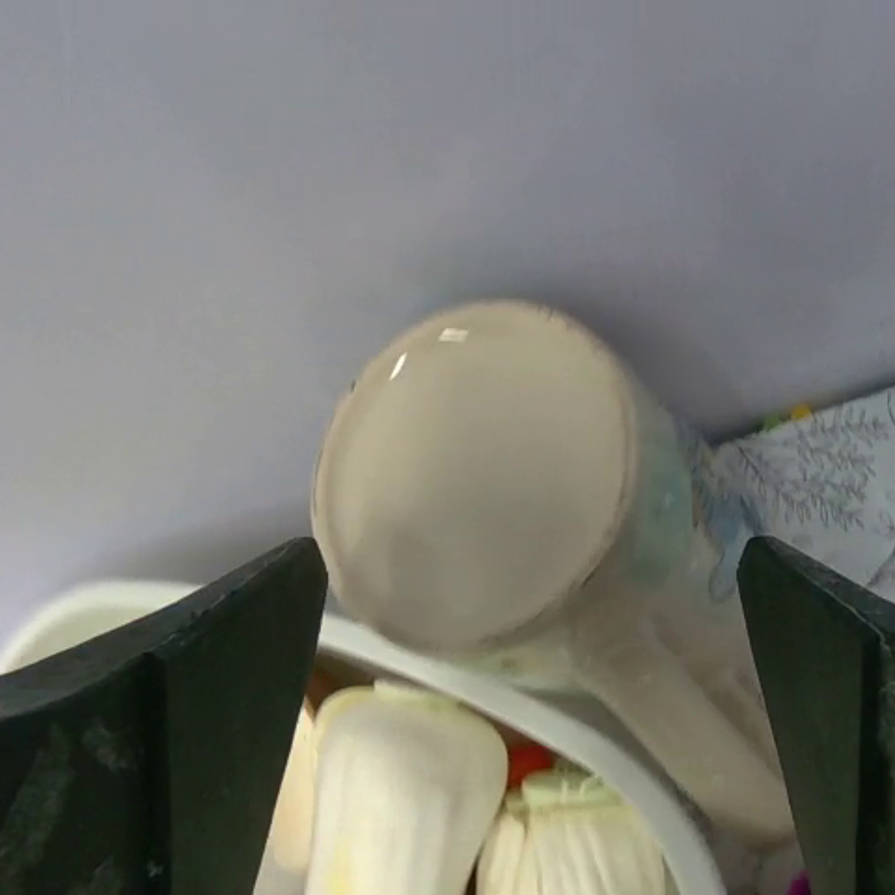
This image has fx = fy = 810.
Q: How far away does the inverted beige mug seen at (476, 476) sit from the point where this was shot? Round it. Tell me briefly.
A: 0.16 metres.
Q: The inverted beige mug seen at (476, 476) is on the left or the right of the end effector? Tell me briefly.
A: Confirmed: left.
